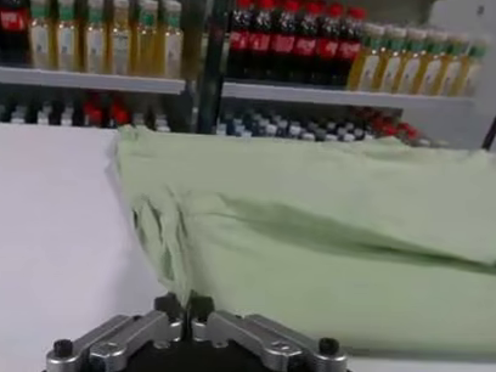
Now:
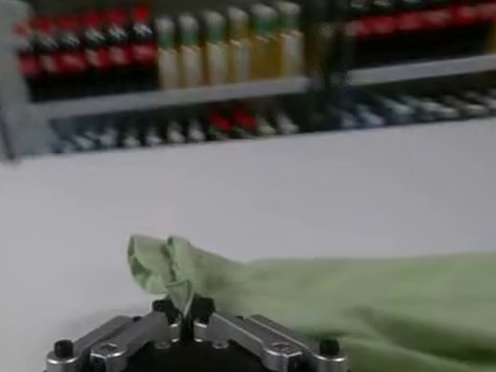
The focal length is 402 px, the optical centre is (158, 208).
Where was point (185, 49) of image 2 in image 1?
[60, 25]
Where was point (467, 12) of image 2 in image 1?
[330, 47]
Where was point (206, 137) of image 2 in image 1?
[76, 127]
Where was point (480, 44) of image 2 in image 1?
[339, 80]
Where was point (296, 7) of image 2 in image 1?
[176, 5]
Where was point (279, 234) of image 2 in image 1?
[41, 251]
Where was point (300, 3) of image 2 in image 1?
[181, 1]
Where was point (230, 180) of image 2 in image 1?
[23, 174]
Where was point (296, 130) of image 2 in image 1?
[170, 134]
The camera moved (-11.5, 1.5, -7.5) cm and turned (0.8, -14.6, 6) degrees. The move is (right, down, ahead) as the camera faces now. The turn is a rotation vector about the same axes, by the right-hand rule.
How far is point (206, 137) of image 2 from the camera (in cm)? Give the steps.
Match in image 1: (76, 127)
Lens distortion: small
Without the rotation = (76, 127) rotated by (-0.8, 14.6, -6) degrees = (172, 138)
Parallax in x = 172 - 206 = -34 px
Pixels from centre = 172 - 158 = 14 px
Depth = (focal length × move right - pixels from centre × move ahead) / parallax = (402 × (-11.5) - 14 × (-7.5)) / (-34) = (-4623 - (-105)) / (-34) = -4518 / (-34) = 132.9 cm
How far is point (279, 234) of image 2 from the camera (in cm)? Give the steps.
Match in image 1: (41, 251)
Lens distortion: small
Without the rotation = (41, 251) rotated by (-0.8, 14.6, -6) degrees = (151, 261)
Parallax in x = 151 - 279 = -128 px
Pixels from centre = 151 - 158 = -7 px
Depth = (focal length × move right - pixels from centre × move ahead) / parallax = (402 × (-11.5) - (-7) × (-7.5)) / (-128) = (-4623 - 52.5) / (-128) = -4675.5 / (-128) = 36.5 cm
